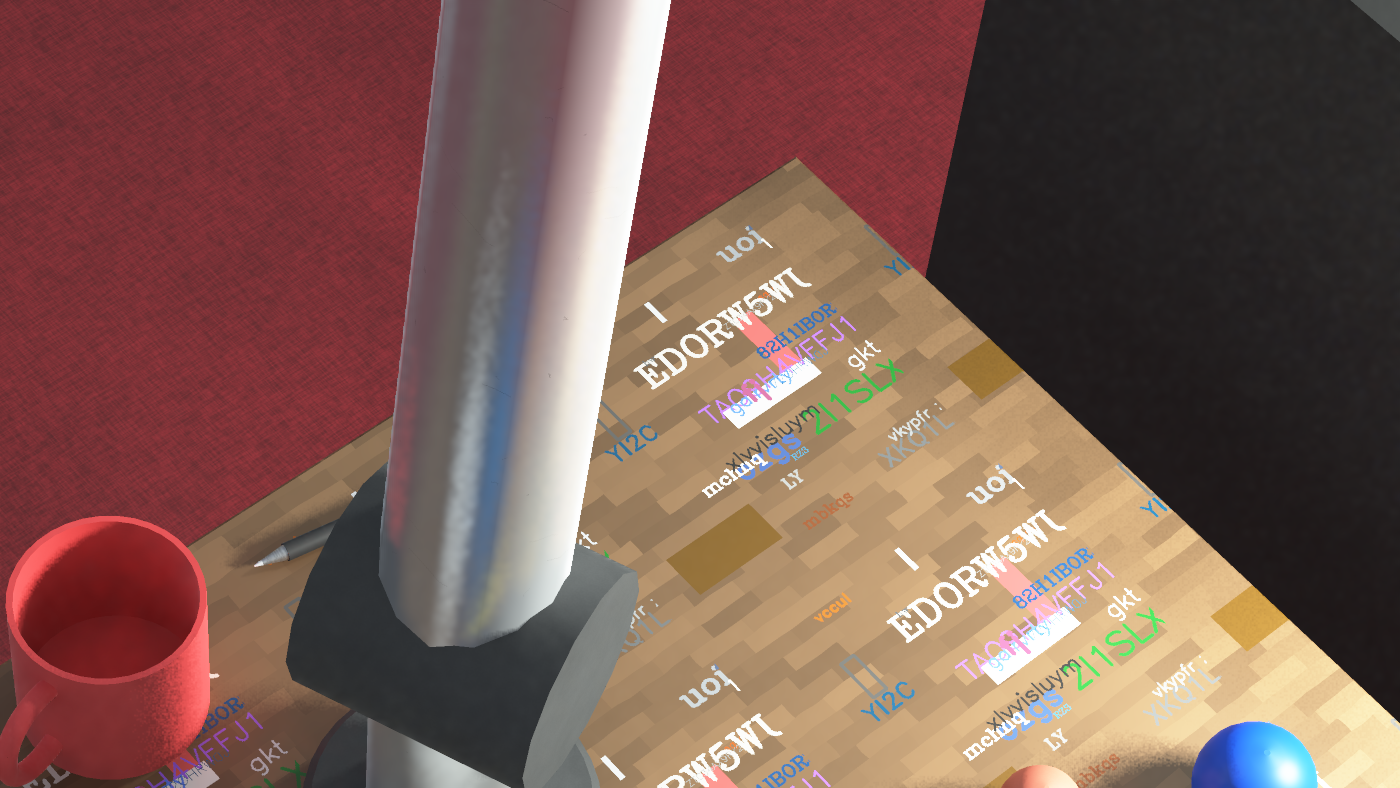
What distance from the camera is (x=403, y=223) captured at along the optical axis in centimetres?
277.8

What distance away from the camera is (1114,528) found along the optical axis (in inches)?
74.09

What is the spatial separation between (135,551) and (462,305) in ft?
1.301

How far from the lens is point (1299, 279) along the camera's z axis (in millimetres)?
1963

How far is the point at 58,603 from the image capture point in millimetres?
1775

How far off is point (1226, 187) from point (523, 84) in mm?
726

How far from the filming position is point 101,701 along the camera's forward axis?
1.702 meters

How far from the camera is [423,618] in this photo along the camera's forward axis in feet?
5.083

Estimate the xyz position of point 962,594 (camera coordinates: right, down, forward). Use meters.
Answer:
(0.124, 0.095, 1.853)

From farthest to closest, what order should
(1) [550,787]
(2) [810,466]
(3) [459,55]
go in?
(2) [810,466]
(1) [550,787]
(3) [459,55]

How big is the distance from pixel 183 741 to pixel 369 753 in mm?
129

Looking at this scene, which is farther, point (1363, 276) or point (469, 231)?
point (1363, 276)

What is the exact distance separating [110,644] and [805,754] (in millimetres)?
322

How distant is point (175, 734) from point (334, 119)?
1.134m

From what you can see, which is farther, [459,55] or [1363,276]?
[1363,276]

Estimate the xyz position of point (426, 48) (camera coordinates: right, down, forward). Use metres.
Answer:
(-0.201, -0.253, 2.873)

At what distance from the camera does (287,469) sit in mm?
2649

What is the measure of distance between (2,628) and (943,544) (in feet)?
2.954

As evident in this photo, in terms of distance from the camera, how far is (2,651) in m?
2.549

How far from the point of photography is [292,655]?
1.587 metres

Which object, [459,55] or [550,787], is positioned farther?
[550,787]

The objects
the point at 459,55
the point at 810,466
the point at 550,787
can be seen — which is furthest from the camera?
the point at 810,466

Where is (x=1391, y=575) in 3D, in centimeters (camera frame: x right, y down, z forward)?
(35.9, 9.4, 203.6)
